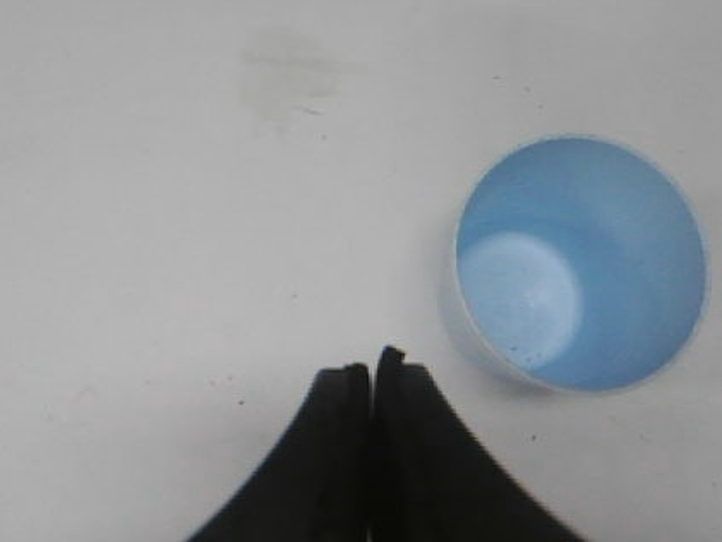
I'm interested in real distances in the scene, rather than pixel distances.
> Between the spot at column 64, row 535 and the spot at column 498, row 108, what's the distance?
0.225 meters
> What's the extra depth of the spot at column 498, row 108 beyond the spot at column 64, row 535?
0.046 meters
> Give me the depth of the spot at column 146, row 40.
0.333 meters
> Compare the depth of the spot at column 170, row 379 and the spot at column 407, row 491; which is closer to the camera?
the spot at column 407, row 491
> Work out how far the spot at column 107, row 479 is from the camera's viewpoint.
0.298 meters
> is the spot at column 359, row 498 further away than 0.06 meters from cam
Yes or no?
yes
